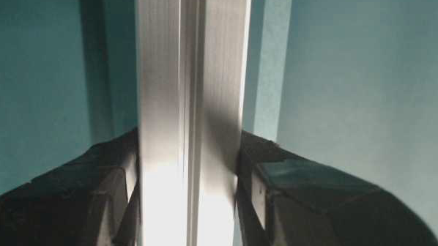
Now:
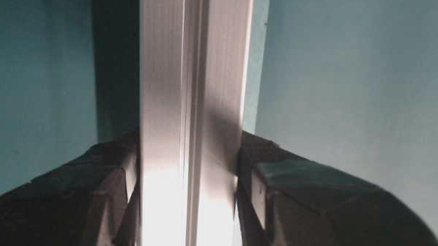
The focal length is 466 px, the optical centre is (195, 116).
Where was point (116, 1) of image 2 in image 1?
out of view
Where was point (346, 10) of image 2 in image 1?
out of view
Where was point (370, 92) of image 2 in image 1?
[387, 57]
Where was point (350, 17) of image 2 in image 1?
out of view
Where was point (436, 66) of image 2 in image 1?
out of view
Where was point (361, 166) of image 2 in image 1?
[378, 126]
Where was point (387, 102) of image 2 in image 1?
[402, 66]
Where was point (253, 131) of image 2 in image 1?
[280, 95]
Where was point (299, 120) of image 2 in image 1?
[321, 84]
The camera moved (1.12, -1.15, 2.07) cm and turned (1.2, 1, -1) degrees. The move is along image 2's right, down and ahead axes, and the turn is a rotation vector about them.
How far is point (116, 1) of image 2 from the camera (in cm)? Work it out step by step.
Match in image 1: out of view, so can't triangulate
Depth by eye ≈ 18.2 cm
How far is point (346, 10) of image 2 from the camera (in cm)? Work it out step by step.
Match in image 1: out of view, so can't triangulate
Depth by eye ≈ 18.5 cm
